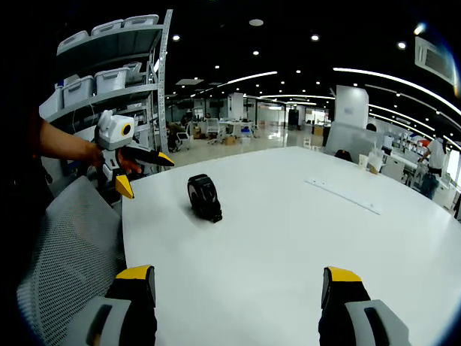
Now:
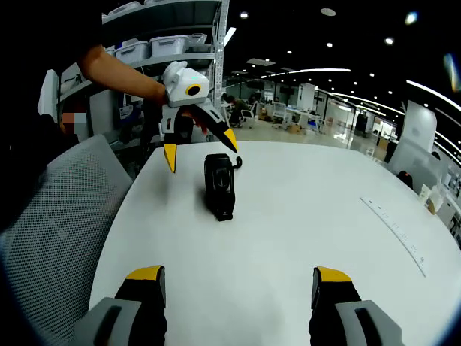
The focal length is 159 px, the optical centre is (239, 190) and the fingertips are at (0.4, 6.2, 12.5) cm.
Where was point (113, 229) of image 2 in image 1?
[129, 255]
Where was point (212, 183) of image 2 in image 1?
[202, 196]
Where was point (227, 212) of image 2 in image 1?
[217, 215]
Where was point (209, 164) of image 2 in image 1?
[195, 183]
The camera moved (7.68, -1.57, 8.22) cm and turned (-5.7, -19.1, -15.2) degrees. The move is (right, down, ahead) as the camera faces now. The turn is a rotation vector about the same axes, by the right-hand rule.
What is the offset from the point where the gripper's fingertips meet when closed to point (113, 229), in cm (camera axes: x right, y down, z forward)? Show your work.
In image 1: (129, 255)
Lens distortion: too large to triangulate
Estimated depth ~ 20.1 cm
Right of the camera ~ -21.2 cm
Down from the camera ~ 6.5 cm
From the fingertips = (right, down, depth) - fingertips = (-21.2, 6.5, 20.1) - (0.4, 6.2, 12.5) = (-21.6, 0.3, 7.6) cm
Between the fingers? no
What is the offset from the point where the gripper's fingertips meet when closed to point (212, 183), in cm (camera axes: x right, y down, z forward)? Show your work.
In image 1: (202, 196)
Lens distortion: small
Corrected for the turn = (202, 196) rotated by (5.7, 19.1, 15.2) degrees = (257, 177)
Shift in x = 257 - 212 = 45 px
Pixels from centre = 257 - 239 = 18 px
Depth = (focal length * move right - pixels from centre * move ahead) / shift = (159 * 7.68 - 18 * 8.22) / 45 = (1221.12 - 147.96) / 45 = 1073.16 / 45 = 23.8 cm
Right of the camera = (x - centre x) * depth / focal length = (212 - 239) * 23.8 / 159 = -4.0 cm
Down from the camera = (y - centre y) * depth / focal length = (183 - 190) * 23.8 / 159 = -1.0 cm
From the fingertips = (right, down, depth) - fingertips = (-4.0, -1.0, 23.8) - (0.4, 6.2, 12.5) = (-4.4, -7.2, 11.3) cm
Between the fingers? no
